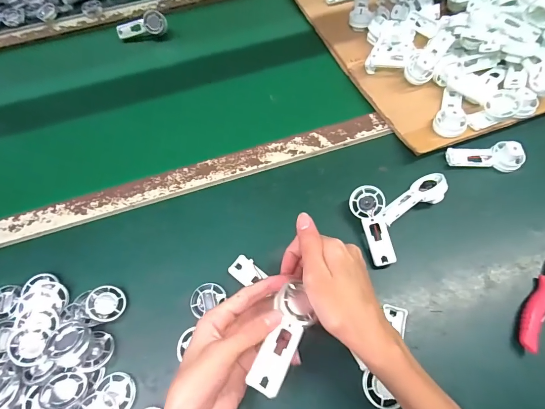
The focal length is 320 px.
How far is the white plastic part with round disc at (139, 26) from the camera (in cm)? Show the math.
Opposite edges: (116, 27), (167, 22)
Real span ≈ 9.9 cm
Span in the image = √((167 − 116)² + (27 − 22)²) = 51 px
Distance from the camera = focal length × real span / span in the image = 320 × 9.9 / 51 = 62.1 cm
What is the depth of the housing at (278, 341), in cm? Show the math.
Opposite edges: (301, 281), (248, 385)
Real span ≈ 9.5 cm
Span in the image = √((301 − 248)² + (385 − 281)²) = 117 px
Distance from the camera = focal length × real span / span in the image = 320 × 9.5 / 117 = 26.0 cm
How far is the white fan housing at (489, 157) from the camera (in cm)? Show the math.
Opposite edges: (446, 161), (525, 154)
Real span ≈ 10.4 cm
Span in the image = √((525 − 446)² + (161 − 154)²) = 79 px
Distance from the camera = focal length × real span / span in the image = 320 × 10.4 / 79 = 42.1 cm
